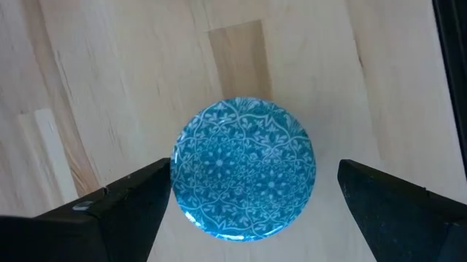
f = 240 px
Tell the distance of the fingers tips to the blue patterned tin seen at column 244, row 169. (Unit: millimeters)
15 mm

